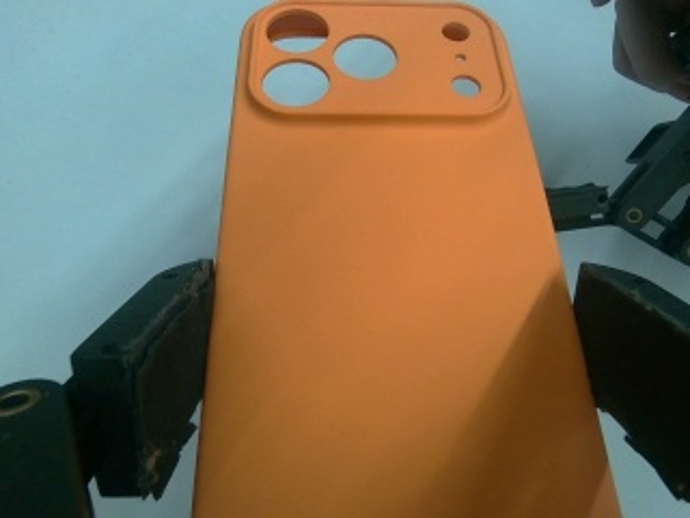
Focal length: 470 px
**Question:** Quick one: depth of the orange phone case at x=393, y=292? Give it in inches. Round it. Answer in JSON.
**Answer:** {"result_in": 4}

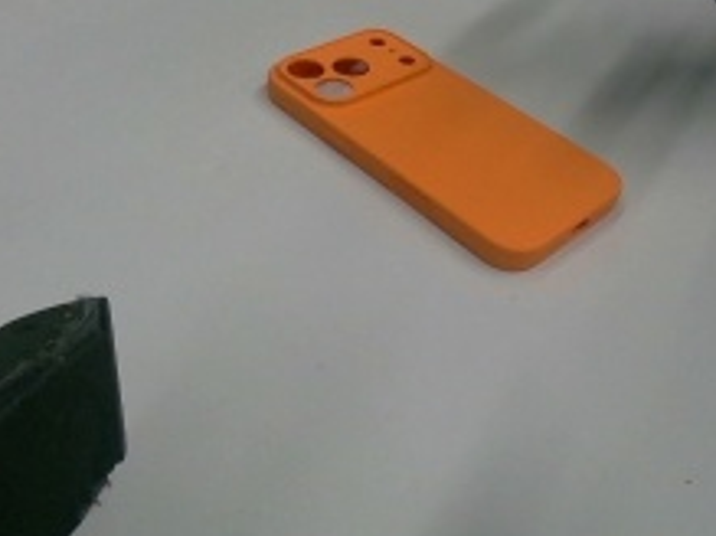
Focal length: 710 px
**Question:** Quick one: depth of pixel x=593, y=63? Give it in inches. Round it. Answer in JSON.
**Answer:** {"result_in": 14}

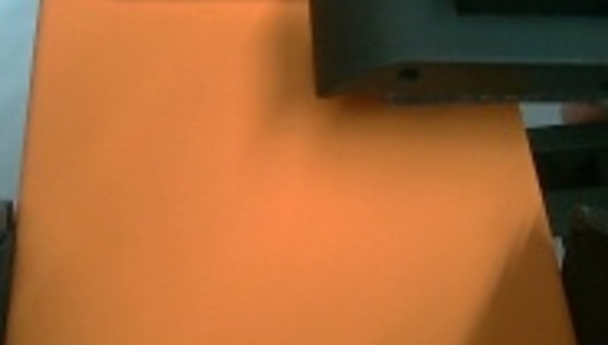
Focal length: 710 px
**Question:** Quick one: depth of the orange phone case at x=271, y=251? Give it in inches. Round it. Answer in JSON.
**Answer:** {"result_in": 4}

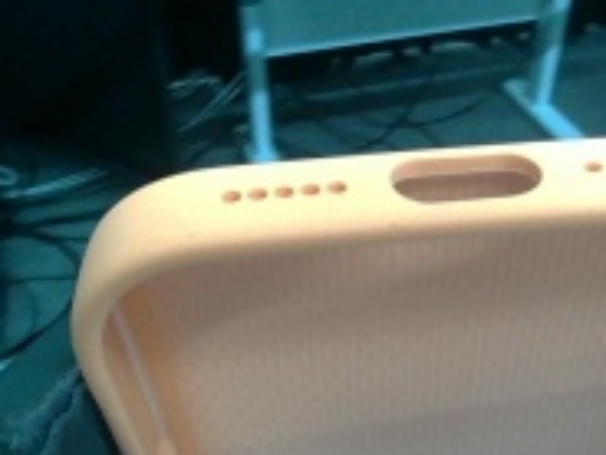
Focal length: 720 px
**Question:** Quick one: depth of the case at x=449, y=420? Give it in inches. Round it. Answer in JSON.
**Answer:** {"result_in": 3}

